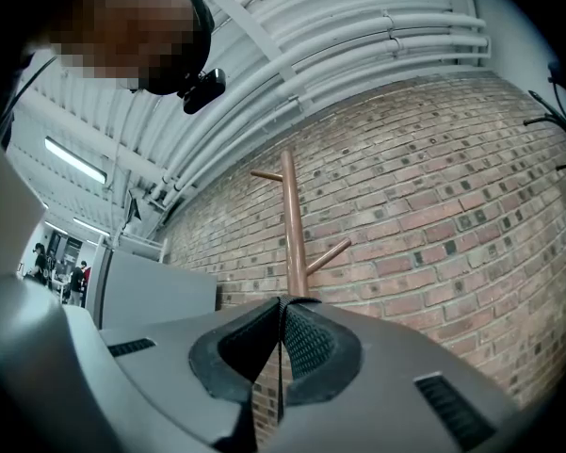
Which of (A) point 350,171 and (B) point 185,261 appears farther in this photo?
(B) point 185,261

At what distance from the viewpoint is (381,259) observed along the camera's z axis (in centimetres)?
38.6

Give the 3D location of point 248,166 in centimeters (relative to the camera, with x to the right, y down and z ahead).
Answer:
(-28.4, -49.6, 109.6)

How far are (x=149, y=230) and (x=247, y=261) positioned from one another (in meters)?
3.21

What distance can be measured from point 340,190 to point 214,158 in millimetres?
1148

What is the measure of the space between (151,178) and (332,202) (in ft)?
7.61

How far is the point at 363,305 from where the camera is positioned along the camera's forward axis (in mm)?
366

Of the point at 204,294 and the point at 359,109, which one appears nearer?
the point at 204,294

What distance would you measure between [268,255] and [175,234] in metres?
1.66

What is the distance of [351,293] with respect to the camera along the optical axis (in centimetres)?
39.8

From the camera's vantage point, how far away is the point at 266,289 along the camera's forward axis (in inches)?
22.39

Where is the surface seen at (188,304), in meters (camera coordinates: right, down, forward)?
(-0.403, 0.339, 0.498)

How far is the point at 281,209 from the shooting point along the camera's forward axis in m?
0.70

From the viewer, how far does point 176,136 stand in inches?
49.18

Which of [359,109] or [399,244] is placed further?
[359,109]

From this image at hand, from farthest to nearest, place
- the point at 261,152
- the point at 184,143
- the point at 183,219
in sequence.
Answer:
1. the point at 183,219
2. the point at 184,143
3. the point at 261,152

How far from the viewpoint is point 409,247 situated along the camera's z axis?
1.149 ft

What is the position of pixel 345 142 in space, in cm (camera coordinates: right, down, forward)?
(32.0, -42.8, 63.5)

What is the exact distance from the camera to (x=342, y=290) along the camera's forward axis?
417 millimetres

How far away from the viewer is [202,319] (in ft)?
0.20

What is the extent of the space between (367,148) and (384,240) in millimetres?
435

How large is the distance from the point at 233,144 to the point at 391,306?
4.511ft

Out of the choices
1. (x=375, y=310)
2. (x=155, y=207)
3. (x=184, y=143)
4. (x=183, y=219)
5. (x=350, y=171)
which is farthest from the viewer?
(x=155, y=207)
